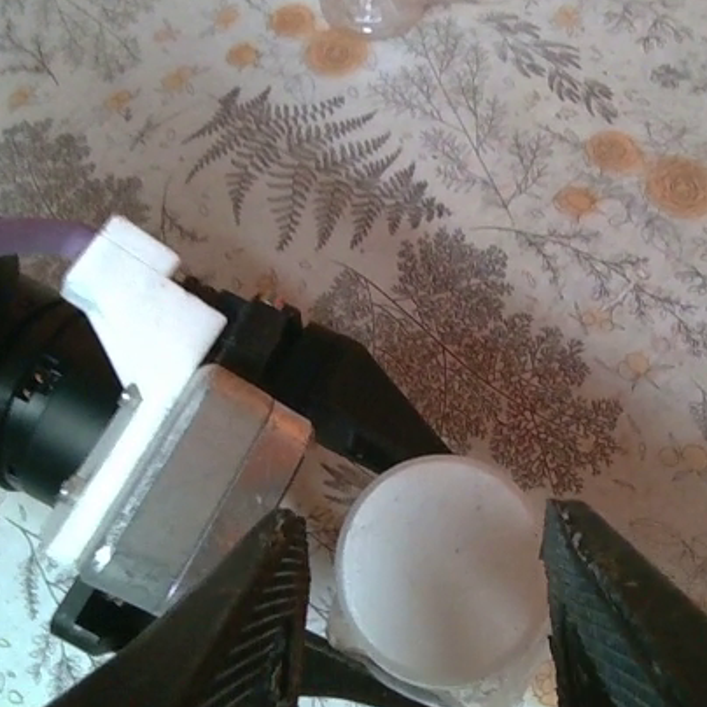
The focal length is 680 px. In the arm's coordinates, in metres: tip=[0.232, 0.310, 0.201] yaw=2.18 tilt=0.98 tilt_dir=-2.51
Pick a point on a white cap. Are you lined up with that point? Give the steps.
White cap: at (436, 580)
Spot straight below the gripper: (432, 566)
Offset right in the image ≈ 0.000 m
Offset up in the image ≈ -0.003 m
Image right, in the arm's axes = (cos(yaw), sin(yaw)) = (cos(2.18), sin(2.18)) = (-0.572, 0.820)
Image up, in the arm's axes = (-sin(yaw), cos(yaw)) = (-0.820, -0.572)
Move = offset right × image right + offset up × image up = 0.000 × (-0.572, 0.820) + (-0.003) × (-0.820, -0.572) = (0.002, 0.002) m
New position = tip + move = (0.232, 0.310) + (0.002, 0.002) = (0.234, 0.312) m
Distance to move = √(0.002² + 0.002²) = 0.003 m
Lined up (within 0.02 m)? 0.003 < 0.02, so yes
